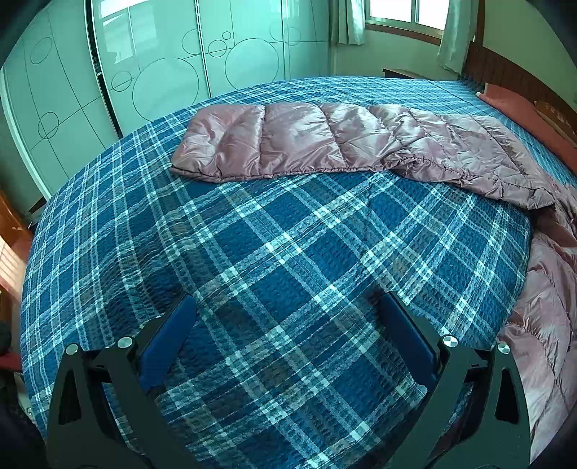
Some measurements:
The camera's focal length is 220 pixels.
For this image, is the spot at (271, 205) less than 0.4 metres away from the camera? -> yes
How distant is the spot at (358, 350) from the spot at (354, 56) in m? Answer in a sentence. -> As the crow flies, the spot at (354, 56) to the spot at (358, 350) is 2.393 metres.
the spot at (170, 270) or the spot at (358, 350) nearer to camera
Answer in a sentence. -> In this photo, of the spot at (170, 270) and the spot at (358, 350), the one closer to the camera is the spot at (358, 350).
